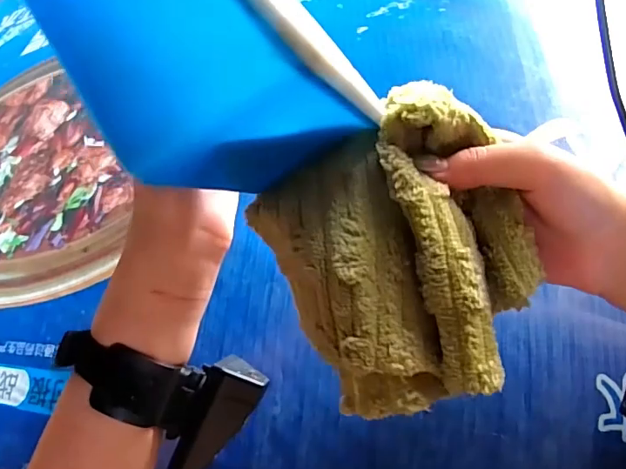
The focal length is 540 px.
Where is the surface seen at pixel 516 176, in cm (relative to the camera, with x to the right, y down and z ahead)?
(8.5, -2.6, 21.1)

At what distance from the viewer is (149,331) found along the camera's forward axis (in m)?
0.256

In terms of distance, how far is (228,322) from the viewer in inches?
13.54

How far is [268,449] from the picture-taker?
300 mm

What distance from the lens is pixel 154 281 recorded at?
0.827 feet

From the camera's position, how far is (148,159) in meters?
0.162

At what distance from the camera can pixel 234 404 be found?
0.273 metres

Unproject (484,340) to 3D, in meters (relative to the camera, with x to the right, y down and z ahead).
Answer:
(0.069, 0.039, 0.202)

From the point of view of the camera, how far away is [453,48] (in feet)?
1.372

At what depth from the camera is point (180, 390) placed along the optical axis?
10.77 inches

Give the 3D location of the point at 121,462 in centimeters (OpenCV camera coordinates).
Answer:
(-9.8, 11.9, 25.0)

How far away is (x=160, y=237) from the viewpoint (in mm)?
252
